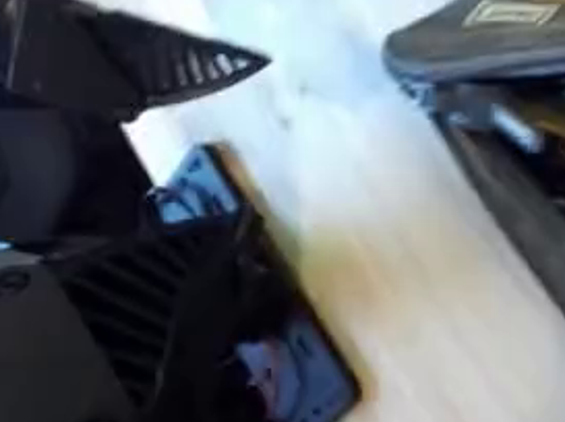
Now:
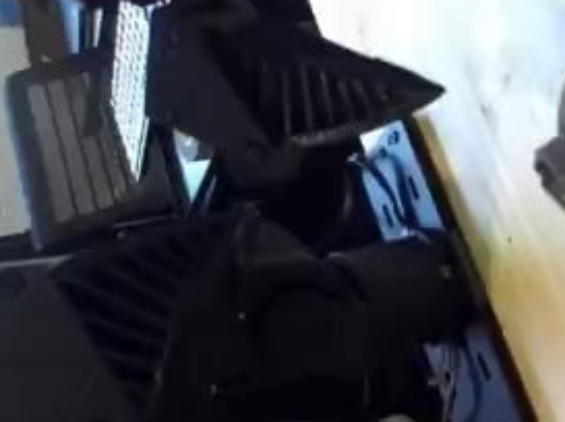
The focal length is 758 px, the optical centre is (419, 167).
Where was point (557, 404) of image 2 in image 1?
[375, 357]
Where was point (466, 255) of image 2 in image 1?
[275, 253]
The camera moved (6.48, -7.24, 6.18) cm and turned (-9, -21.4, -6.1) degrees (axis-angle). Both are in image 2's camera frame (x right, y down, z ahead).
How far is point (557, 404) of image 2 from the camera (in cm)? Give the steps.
In image 1: (375, 357)
Lens distortion: small
Without the rotation = (375, 357) rotated by (9, 21.4, 6.1) degrees = (649, 248)
Parallax in y = 248 - 404 = -156 px
Pixels from centre = 248 - 167 = 81 px
Depth = (focal length · move down - pixels from centre · move ahead) / parallax = (758 · (-7.24) - 81 · 6.18) / (-156) = (-5487.92 - 500.58) / (-156) = -5988.5 / (-156) = 38.4 cm
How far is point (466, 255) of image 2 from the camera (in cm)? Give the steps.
In image 1: (275, 253)
Lens distortion: small
Without the rotation = (275, 253) rotated by (9, 21.4, 6.1) degrees = (560, 132)
Parallax in y = 132 - 255 = -123 px
Pixels from centre = 132 - 167 = -35 px
Depth = (focal length · move down - pixels from centre · move ahead) / parallax = (758 · (-7.24) - (-35) · 6.18) / (-123) = (-5487.92 - (-216.3)) / (-123) = -5271.62 / (-123) = 42.9 cm
